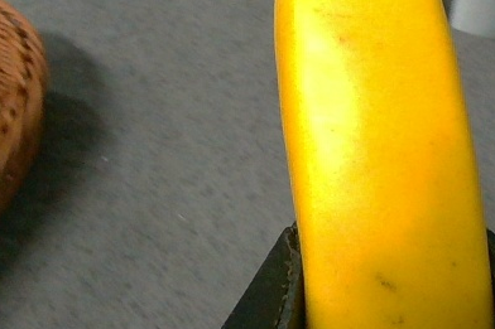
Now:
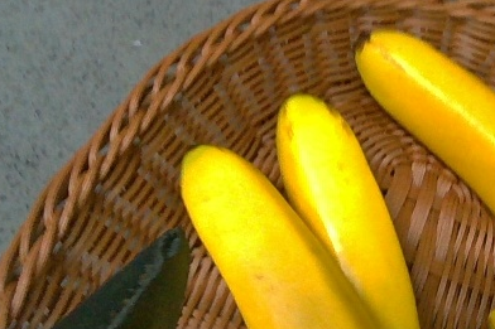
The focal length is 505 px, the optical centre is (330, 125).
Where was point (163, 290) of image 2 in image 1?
on the gripper
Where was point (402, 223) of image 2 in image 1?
out of view
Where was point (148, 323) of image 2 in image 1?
on the gripper
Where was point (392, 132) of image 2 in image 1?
out of view
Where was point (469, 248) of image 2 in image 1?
out of view
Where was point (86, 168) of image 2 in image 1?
out of view
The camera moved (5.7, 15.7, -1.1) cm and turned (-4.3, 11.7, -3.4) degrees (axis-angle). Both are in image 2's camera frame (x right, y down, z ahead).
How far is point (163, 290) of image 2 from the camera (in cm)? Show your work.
In image 1: it moves with the camera, so can't triangulate
Depth by eye: about 8.8 cm
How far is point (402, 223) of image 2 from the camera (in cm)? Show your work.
In image 1: out of view, so can't triangulate
Depth by eye: about 24.4 cm
